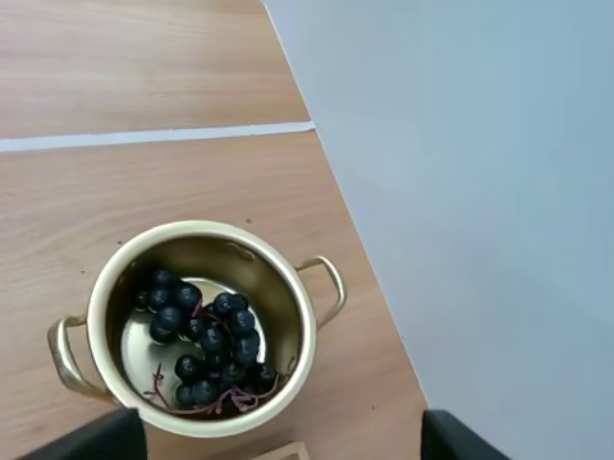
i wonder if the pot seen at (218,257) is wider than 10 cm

yes

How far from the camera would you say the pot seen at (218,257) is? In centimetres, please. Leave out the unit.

41.8

